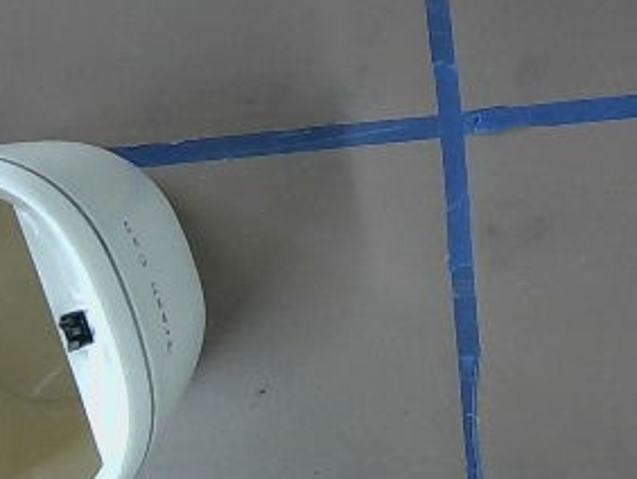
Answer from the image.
Question: Camera distance of point <32, 437>? A rough figure will do.
Answer: 18 inches

Question: How much is the distance from point <32, 437> to point <19, 260>? A rough figure will do.
Answer: 3 inches

Question: Need depth of point <583, 86> from the camera. A rough figure will do.
Answer: 17 inches

Question: is point <19, 179> more distant from the lens than point <339, 163>
Answer: no

Question: Depth to point <19, 260>, please. A rough figure will do.
Answer: 18 inches

Question: Can you tell how far point <100, 161> is from the camera? A rough figure will do.
Answer: 16 inches

Question: Guess how far point <292, 306> is from the lens. A rough figure will do.
Answer: 18 inches

Question: Kindly provide the distance between point <583, 86> and point <100, 161>. A rough figure will do.
Answer: 8 inches

